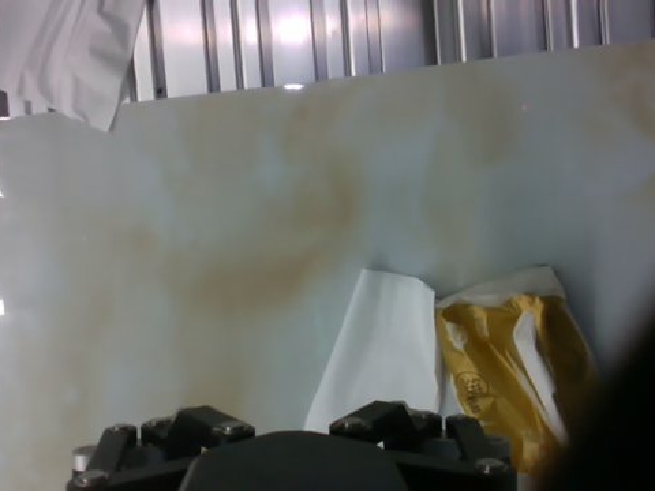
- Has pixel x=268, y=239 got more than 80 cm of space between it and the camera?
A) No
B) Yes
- A
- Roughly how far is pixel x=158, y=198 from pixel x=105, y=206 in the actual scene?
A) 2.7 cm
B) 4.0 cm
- B
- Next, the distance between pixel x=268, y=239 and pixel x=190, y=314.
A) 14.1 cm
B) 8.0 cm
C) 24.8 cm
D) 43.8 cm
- B
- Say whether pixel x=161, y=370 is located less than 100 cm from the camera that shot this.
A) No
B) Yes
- B
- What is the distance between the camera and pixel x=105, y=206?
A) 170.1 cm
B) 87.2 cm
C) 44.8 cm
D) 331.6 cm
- C
